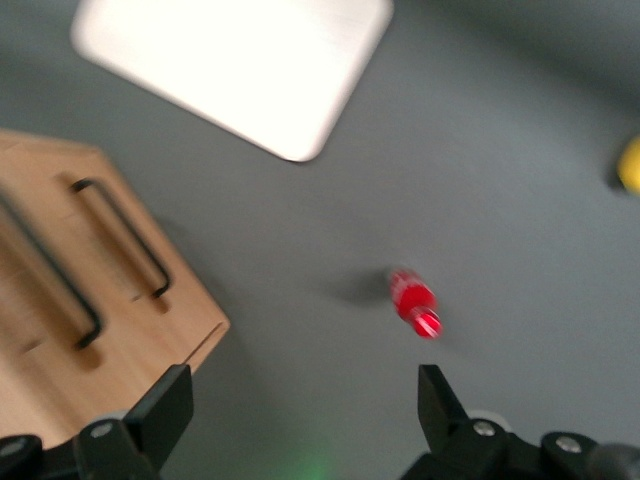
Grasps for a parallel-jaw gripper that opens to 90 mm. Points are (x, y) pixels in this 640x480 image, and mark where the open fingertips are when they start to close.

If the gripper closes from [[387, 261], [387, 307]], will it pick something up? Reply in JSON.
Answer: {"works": false, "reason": "misses"}

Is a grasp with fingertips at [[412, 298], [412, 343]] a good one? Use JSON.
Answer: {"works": true}

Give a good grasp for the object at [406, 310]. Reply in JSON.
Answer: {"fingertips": [[391, 324], [455, 313]]}

